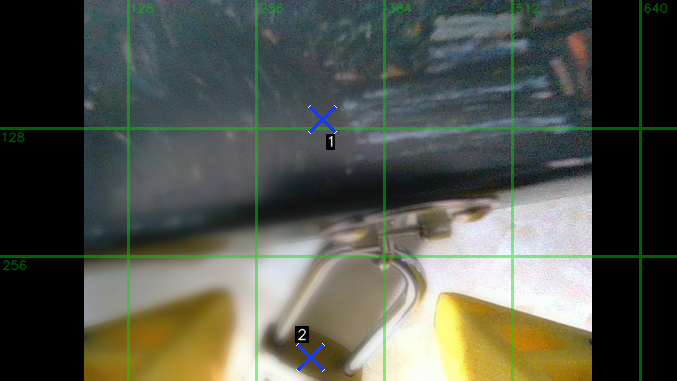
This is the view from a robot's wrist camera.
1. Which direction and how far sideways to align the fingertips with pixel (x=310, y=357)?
Should be 0.8 cm left.
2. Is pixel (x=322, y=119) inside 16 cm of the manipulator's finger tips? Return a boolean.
True
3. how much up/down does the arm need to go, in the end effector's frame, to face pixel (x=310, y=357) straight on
A correction of 1.8 cm down.
